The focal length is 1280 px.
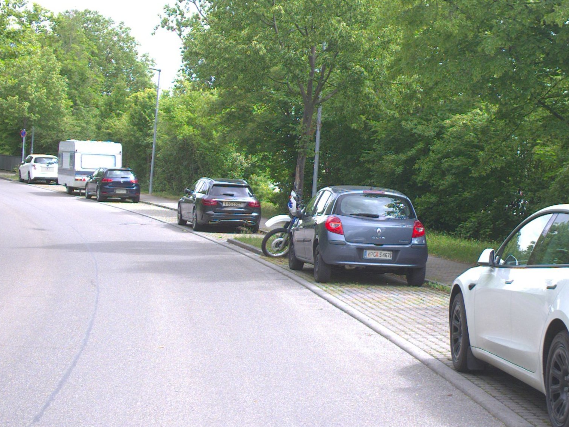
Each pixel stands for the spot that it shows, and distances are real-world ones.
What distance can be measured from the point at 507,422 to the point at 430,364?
9.07 feet

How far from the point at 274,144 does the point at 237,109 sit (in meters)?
2.52

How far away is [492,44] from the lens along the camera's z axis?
19987mm

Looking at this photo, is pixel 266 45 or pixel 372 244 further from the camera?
pixel 266 45

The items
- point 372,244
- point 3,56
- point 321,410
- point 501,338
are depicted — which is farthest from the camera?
point 3,56

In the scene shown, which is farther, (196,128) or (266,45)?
(196,128)

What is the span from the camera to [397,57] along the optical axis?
1071 inches

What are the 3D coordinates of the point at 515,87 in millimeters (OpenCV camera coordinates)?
(3610, -1953, 19950)

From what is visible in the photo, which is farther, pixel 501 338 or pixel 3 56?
pixel 3 56

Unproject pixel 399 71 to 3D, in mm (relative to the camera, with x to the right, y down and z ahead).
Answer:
(2426, -2991, 27135)

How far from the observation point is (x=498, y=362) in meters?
9.76

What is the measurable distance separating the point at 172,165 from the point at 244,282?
143 ft

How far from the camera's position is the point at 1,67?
84.6 feet

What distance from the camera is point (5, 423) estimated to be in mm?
8468

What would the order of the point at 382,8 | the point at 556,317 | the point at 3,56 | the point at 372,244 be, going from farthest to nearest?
the point at 3,56, the point at 382,8, the point at 372,244, the point at 556,317

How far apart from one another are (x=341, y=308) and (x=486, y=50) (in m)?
7.38

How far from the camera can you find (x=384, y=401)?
9.39m

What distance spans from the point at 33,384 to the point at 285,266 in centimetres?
1262

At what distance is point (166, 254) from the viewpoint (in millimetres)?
25446

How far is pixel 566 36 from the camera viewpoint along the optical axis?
70.3 ft

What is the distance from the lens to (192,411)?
29.2ft

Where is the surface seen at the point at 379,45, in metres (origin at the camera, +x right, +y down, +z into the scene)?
(1.99, -3.50, 26.96)

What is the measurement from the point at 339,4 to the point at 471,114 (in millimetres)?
6071
